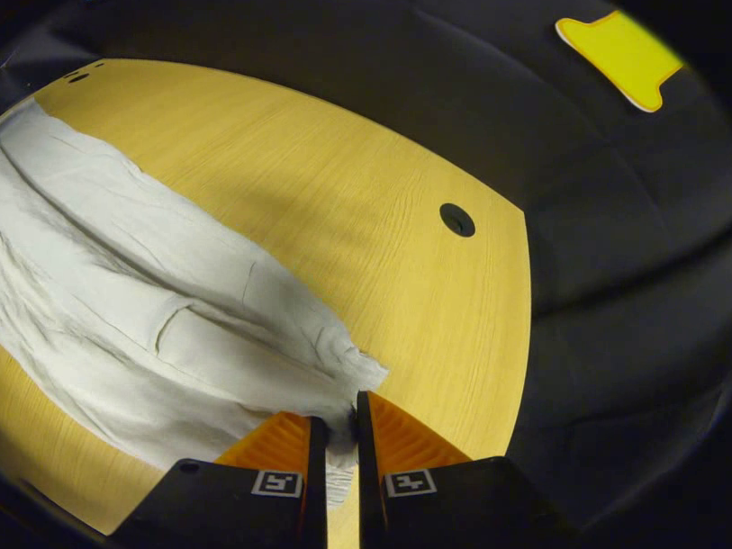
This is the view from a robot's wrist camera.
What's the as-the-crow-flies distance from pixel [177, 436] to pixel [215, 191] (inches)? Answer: roughly 8.5 inches
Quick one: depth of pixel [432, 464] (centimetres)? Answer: 7.4 centimetres, roughly.
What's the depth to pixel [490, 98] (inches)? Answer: Around 11.7 inches.
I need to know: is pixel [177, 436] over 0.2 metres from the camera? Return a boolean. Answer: False
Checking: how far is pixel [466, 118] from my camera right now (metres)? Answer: The depth is 0.341 metres.
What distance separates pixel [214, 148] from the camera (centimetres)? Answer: Looks like 24.1 centimetres.
